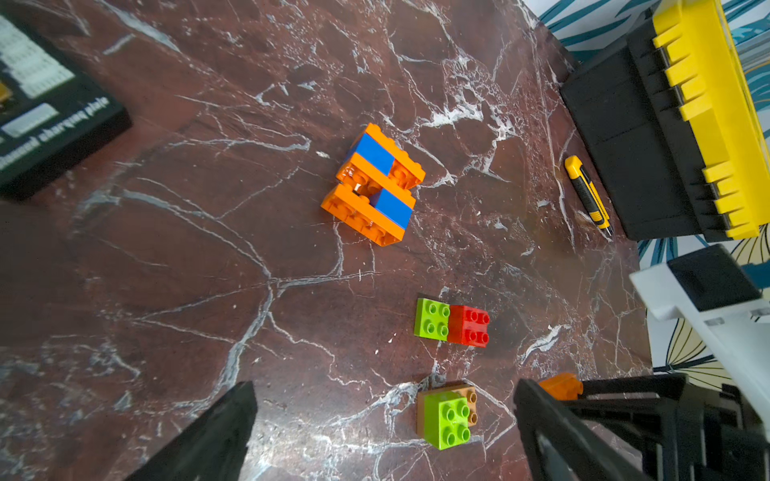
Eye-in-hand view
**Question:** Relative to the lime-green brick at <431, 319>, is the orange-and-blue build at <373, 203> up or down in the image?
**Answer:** up

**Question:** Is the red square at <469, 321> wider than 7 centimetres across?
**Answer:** no

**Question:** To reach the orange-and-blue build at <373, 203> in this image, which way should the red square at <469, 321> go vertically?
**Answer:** up

